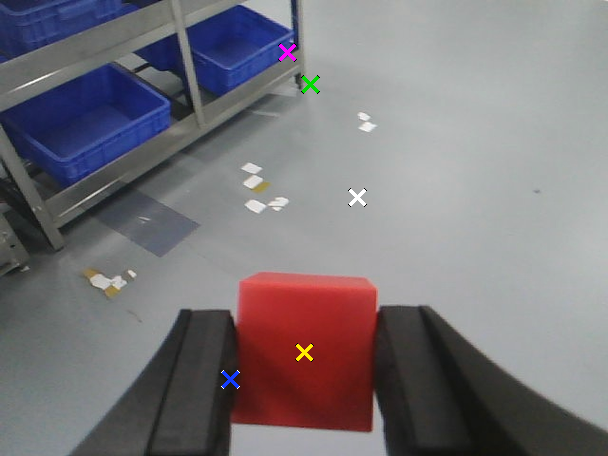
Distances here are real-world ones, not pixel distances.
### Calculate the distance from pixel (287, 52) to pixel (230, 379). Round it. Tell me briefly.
roughly 2.2 meters

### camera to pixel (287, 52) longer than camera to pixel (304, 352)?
yes

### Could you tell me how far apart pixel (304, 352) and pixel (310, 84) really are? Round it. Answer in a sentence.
I get 2.3 meters.

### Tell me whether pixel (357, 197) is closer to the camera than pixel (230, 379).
no

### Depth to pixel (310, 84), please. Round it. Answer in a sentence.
It's roughly 2.3 meters from the lens.

